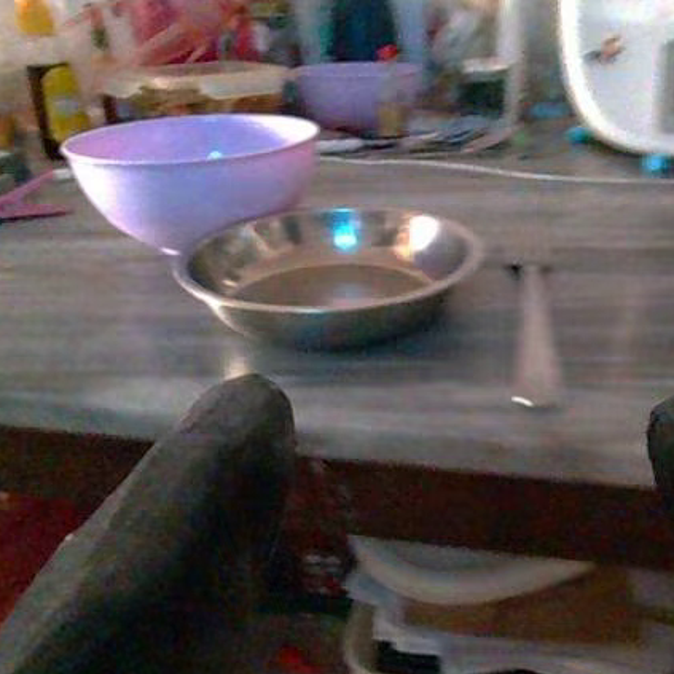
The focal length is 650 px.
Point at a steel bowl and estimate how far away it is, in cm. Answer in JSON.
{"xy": [314, 278], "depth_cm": 34.2}
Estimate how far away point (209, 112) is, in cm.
61.0
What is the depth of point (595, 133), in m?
0.56
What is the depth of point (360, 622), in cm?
69.4
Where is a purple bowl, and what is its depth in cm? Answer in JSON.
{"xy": [172, 179], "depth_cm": 31.9}
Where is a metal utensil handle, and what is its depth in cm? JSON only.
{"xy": [537, 373], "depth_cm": 28.1}
